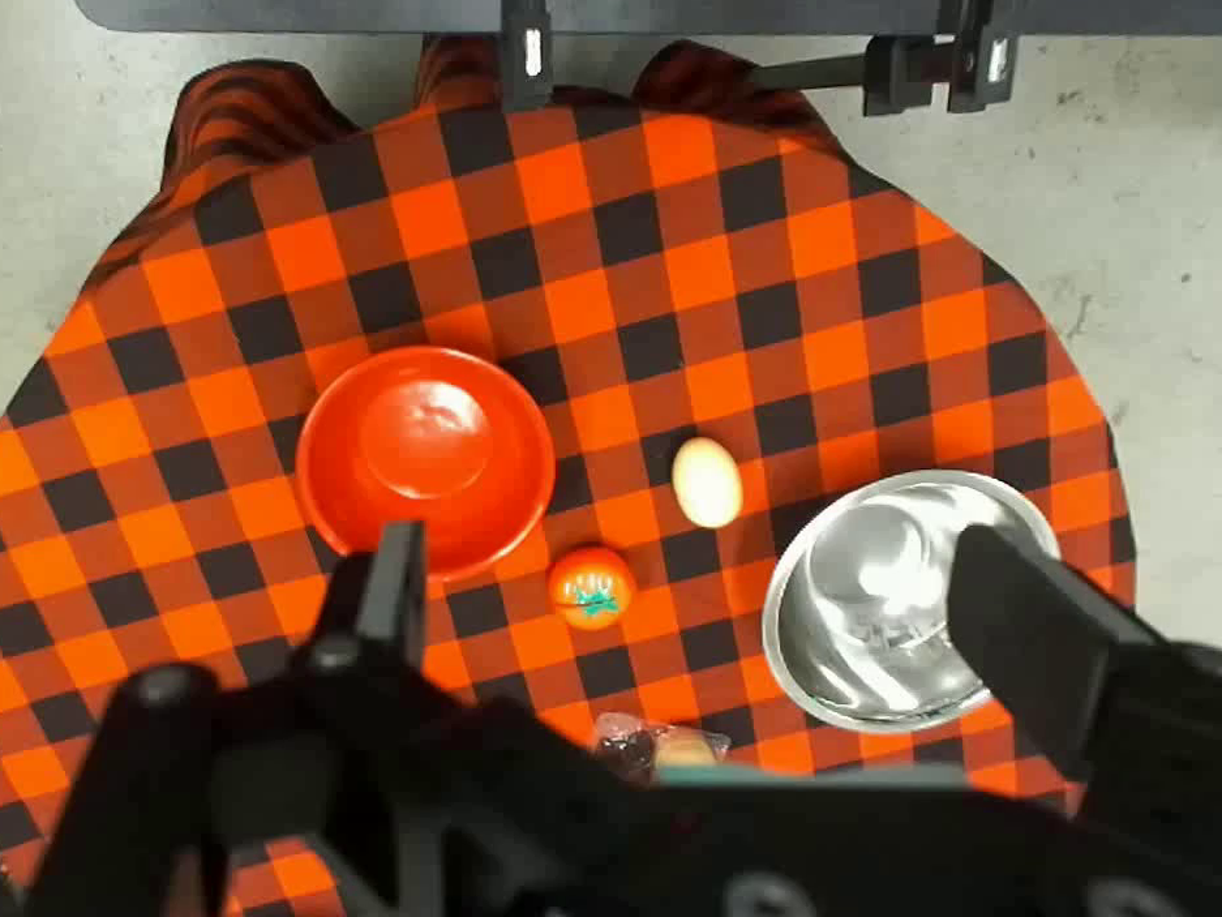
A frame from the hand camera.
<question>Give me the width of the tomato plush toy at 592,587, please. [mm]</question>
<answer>Best guess: 59 millimeters.</answer>
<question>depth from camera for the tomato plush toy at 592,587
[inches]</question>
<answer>It's 26.2 inches away.</answer>
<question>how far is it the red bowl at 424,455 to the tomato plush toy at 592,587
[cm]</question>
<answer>I get 14.8 centimeters.</answer>
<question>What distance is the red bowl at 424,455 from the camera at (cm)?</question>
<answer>Close to 66.0 centimeters.</answer>
